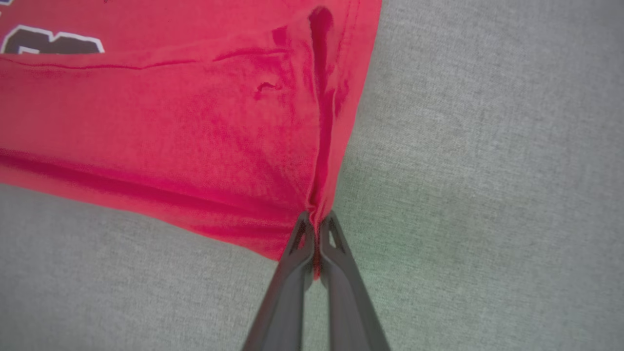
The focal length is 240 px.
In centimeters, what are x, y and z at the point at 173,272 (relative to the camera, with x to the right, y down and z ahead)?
(-8.3, 5.9, 14.1)

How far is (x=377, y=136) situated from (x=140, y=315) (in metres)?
0.18

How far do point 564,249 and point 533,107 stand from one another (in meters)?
0.09

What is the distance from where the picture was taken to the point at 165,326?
0.14m

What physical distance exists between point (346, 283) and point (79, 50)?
7.54 inches

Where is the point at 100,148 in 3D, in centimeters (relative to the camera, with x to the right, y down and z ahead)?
(-12.1, -1.4, 13.3)

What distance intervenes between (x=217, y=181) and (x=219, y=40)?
7.9 cm

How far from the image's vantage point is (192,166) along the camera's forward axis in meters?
0.13

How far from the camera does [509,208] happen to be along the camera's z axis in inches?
5.36

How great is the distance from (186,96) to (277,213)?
0.08m

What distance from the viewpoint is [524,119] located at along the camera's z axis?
5.51 inches

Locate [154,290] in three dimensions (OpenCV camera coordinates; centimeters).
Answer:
(-9.6, 7.1, 14.3)

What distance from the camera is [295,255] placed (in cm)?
7.9

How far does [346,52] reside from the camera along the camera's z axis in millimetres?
128

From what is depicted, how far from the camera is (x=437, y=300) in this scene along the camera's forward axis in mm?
136

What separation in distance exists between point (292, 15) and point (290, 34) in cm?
1.4

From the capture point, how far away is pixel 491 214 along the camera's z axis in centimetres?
13.6

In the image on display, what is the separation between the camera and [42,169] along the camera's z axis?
0.441ft
